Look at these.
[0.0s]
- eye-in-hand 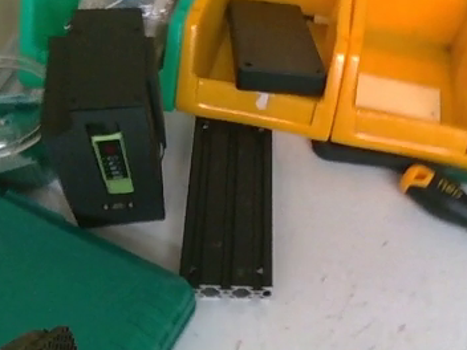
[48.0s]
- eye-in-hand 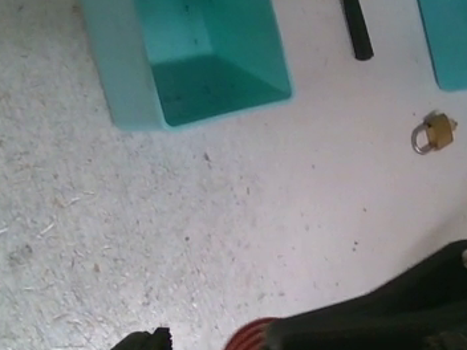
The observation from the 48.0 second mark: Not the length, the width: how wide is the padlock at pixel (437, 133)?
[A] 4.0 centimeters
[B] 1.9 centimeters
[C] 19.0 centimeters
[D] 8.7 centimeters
[A] 4.0 centimeters
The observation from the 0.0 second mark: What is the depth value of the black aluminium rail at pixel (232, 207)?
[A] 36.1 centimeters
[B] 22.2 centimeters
[A] 36.1 centimeters
